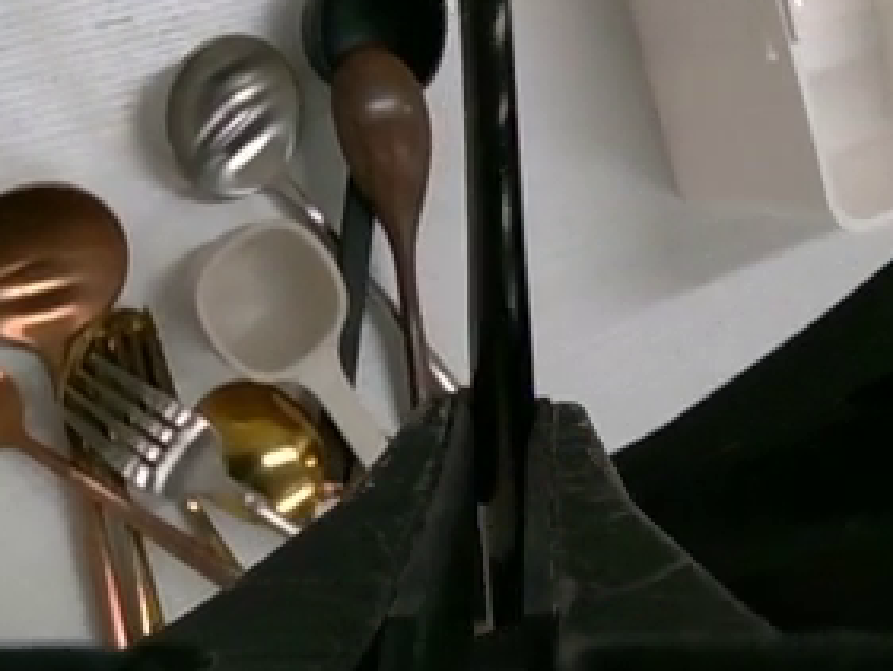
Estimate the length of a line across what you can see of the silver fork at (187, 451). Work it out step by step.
Actual size ≈ 2.5 cm
Edges: (158, 495), (206, 423)
Size in pixels = √((206 - 158)² + (495 - 423)²) = 87 px
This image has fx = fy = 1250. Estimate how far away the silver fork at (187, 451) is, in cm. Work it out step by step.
Depth = focal length · actual size / size in pixels = 1250 · 2.5 / 87 = 35.9 cm
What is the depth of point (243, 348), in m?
0.378
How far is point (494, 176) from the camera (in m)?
0.116
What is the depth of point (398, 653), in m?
0.076
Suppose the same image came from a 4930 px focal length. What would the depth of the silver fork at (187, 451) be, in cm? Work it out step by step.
Depth = focal length · actual size / size in pixels = 4930 · 2.5 / 87 = 141.7 cm
